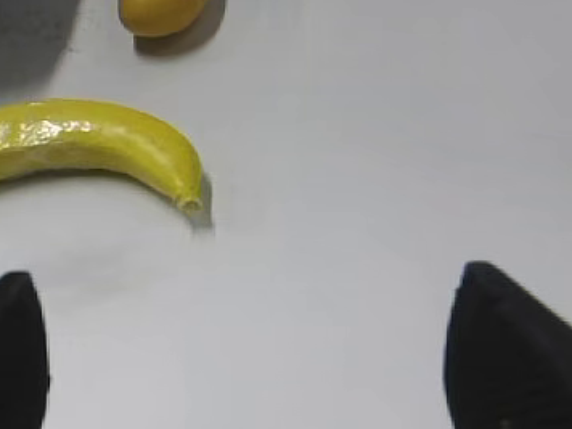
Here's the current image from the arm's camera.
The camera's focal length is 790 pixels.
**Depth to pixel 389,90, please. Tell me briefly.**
It's about 45 cm away.

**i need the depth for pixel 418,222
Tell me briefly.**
40 cm, roughly.

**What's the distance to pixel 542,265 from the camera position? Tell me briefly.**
That's 38 cm.

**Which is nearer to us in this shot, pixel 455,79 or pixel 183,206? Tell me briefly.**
It's pixel 183,206.

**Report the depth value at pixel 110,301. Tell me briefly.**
Maybe 38 cm.

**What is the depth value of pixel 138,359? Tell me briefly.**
I'd estimate 36 cm.

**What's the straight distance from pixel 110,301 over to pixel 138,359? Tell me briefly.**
Looks like 3 cm.

